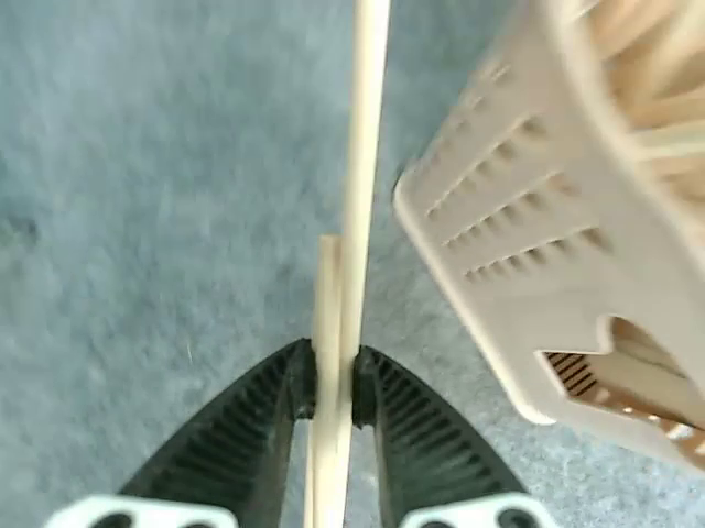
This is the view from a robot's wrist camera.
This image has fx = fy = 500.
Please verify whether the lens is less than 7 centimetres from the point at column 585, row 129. No
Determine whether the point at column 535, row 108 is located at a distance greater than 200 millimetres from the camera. No
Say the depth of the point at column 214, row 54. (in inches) Depth: 9.5 inches.
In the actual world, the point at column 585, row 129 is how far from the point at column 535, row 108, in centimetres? That's roughly 1.6 centimetres.
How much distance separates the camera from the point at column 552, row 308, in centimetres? Depth: 16.2 centimetres.
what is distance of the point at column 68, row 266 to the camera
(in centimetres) Close to 22.1 centimetres.
